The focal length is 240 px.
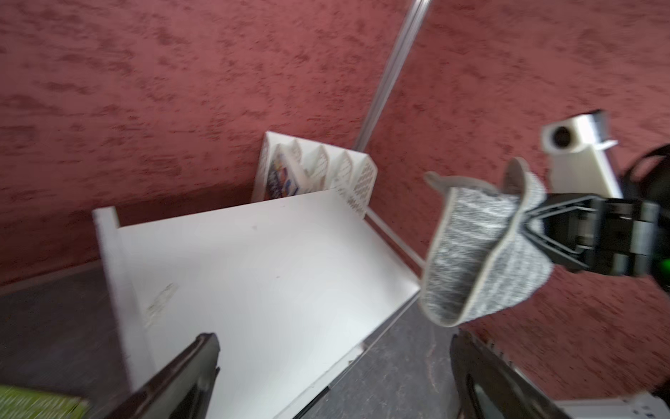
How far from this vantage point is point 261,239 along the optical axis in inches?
10.65

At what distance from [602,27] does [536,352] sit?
771 mm

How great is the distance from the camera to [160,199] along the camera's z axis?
55.4cm

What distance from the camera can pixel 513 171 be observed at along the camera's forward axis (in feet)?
0.75

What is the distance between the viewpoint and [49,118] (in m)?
0.36

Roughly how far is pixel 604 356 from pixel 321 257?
31.87 inches

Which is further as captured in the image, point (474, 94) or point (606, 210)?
point (474, 94)

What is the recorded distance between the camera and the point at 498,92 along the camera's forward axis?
63.9cm

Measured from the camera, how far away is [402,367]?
1.982 feet

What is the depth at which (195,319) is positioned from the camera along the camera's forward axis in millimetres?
189

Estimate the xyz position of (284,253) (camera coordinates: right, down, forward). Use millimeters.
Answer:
(-56, 46, 269)

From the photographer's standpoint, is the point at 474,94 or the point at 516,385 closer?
the point at 516,385

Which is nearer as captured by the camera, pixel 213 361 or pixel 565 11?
pixel 213 361

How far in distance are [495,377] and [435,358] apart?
0.71 m

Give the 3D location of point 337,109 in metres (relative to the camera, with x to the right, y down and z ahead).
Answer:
(0.008, -0.298, 0.766)

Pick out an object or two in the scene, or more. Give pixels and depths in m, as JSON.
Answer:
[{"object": "white slotted file holder", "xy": [321, 168], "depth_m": 0.695}, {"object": "grey striped cloth", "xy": [485, 253], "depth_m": 0.205}]

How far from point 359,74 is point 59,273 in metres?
0.84

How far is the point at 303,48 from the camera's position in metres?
0.56
